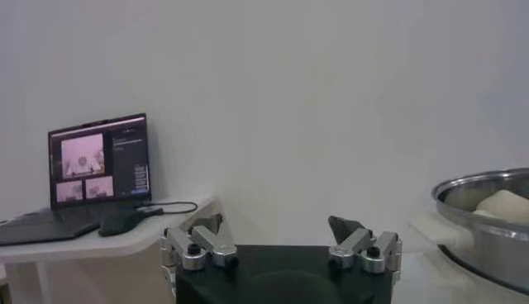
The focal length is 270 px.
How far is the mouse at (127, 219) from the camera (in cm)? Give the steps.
Physical size ≈ 9.8 cm
Opposite edges: (100, 228), (146, 213)
Size in the image = √((146 − 100)² + (228 − 213)²) = 48 px
Distance = focal length × physical size ÷ size in the image = 270 × 9.8 ÷ 48 = 55.1 cm
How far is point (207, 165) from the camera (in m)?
0.79
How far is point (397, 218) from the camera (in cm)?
68.0
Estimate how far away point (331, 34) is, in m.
0.69
